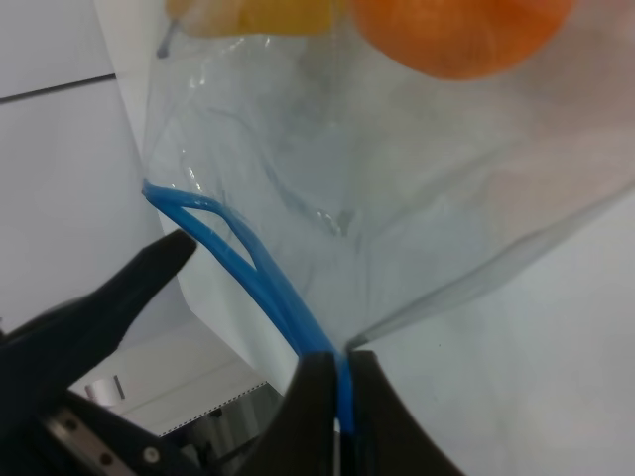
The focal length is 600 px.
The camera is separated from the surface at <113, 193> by 74.6 centimeters.
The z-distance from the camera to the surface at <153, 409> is 112.7 centimeters.
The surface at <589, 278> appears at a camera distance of 19.2 centimeters.
